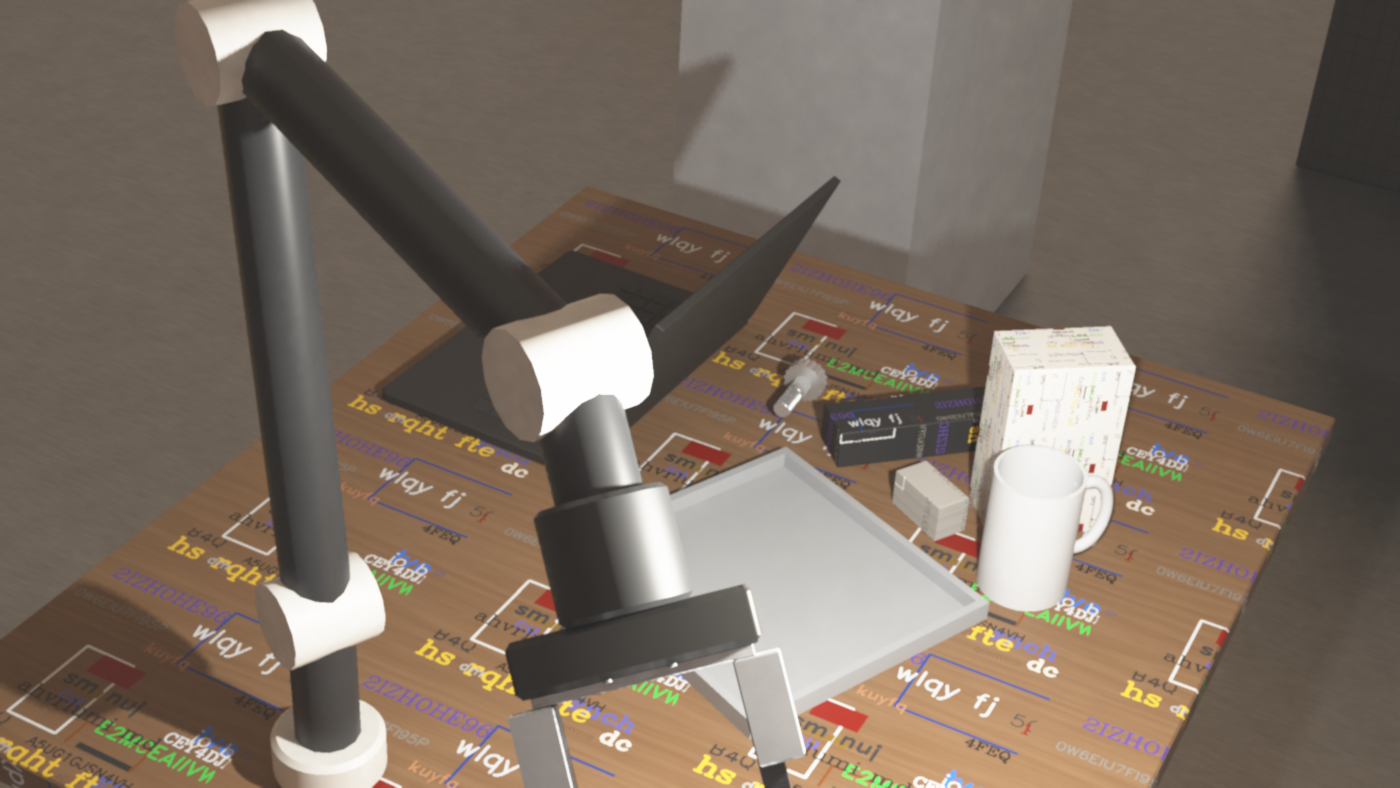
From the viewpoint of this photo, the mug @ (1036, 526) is 1.59 metres away.
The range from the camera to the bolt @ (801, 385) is 1.84 metres.
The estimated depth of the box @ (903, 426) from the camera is 1.78 metres.
